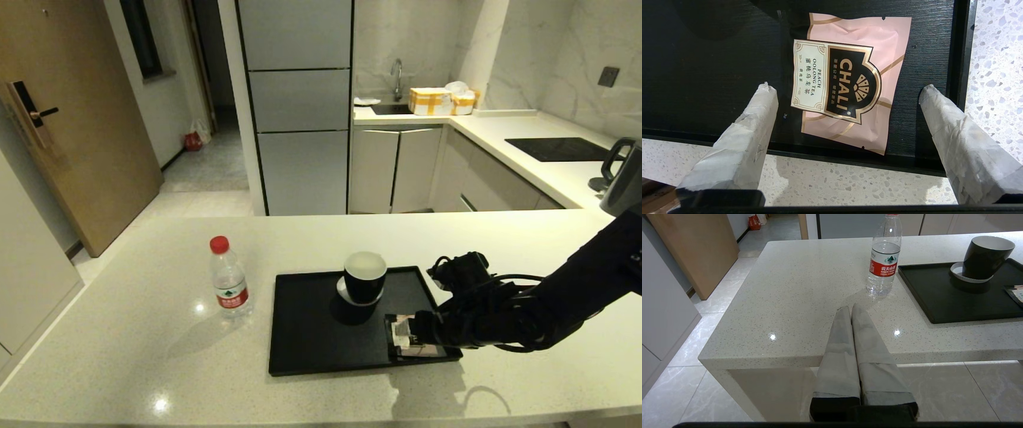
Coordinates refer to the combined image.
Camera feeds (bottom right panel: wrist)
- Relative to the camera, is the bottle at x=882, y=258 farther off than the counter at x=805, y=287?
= no
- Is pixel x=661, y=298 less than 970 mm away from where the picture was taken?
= no
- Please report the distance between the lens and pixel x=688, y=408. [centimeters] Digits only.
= 124.4
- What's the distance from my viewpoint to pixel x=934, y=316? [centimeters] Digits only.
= 42.3
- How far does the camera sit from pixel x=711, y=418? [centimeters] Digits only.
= 118.0
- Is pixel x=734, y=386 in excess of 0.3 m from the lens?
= yes
